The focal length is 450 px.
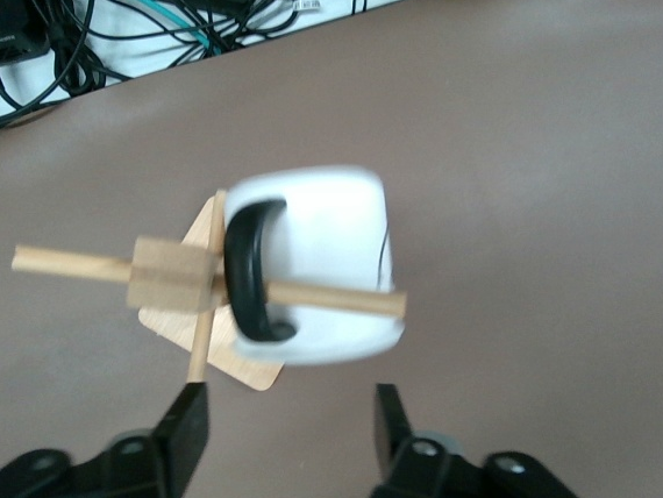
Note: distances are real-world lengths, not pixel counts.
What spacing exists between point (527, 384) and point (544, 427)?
0.172ft

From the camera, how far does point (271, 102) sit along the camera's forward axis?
52.2 cm

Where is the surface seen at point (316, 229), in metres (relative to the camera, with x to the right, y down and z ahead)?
(-0.007, -0.009, 0.208)

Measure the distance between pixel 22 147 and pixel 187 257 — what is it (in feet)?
1.482

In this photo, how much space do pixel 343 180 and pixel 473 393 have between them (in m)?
0.391

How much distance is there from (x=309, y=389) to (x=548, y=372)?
278mm

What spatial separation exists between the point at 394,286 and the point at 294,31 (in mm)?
327

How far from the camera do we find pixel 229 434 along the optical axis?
47.9 centimetres

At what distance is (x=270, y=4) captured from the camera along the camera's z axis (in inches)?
21.09

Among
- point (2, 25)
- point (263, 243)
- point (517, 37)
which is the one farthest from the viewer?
point (517, 37)

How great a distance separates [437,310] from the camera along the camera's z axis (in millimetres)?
520

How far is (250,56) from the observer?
525 mm

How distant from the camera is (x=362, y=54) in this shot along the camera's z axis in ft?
1.776

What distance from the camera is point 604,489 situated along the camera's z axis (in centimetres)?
52.1

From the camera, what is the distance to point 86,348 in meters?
0.472

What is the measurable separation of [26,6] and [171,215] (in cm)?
26.8

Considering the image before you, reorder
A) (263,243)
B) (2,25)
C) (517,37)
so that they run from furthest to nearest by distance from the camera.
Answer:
(517,37)
(2,25)
(263,243)

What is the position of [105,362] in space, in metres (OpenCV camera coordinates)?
(-0.242, 0.121, 0.472)

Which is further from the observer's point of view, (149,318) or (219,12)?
(219,12)

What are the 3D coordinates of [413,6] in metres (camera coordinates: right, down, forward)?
(0.101, -0.299, 0.556)

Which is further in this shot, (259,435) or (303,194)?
(259,435)

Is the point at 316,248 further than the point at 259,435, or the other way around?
the point at 259,435

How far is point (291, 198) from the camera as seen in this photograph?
205 millimetres
